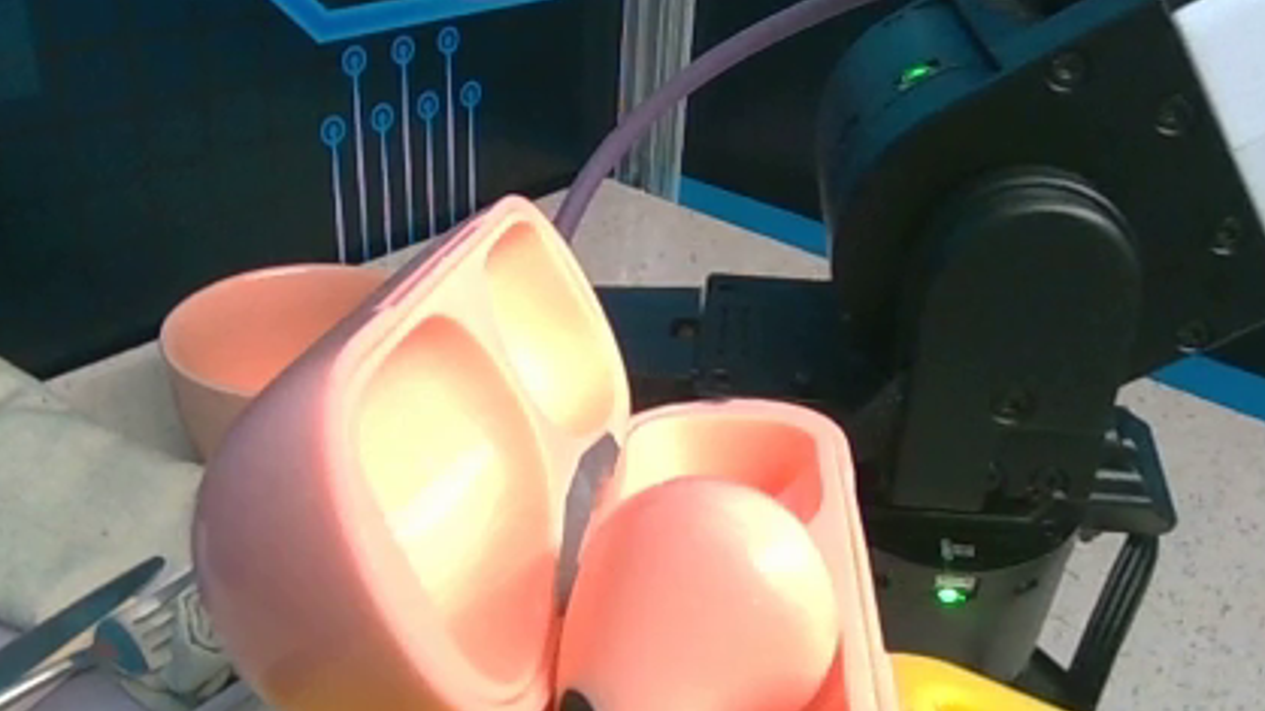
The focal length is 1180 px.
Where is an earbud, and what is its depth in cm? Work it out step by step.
Pixel: (703, 618)
Edge pixels: (561, 641), (836, 641)
Apparent size = 836 - 561 = 275 px
Real size ~ 1.4 cm
Depth = focal length * real size / apparent size = 1180 * 1.4 / 275 = 6.0 cm
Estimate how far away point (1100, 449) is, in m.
0.18
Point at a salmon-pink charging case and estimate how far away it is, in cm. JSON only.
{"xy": [407, 642], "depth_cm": 5.0}
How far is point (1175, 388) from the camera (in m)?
0.69
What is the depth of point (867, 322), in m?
0.19
